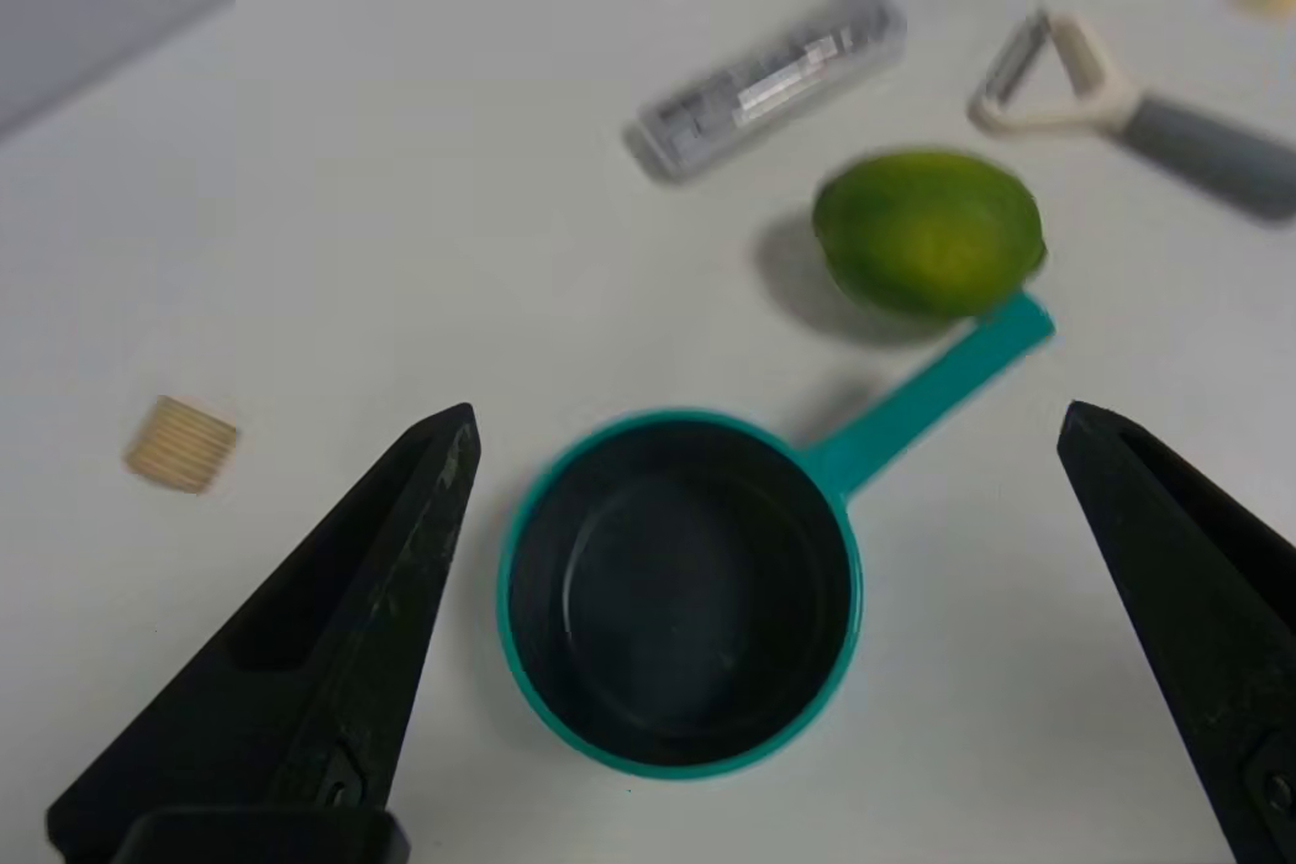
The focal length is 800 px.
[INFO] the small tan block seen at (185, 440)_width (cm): 3.6
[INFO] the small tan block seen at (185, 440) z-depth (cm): 32.3
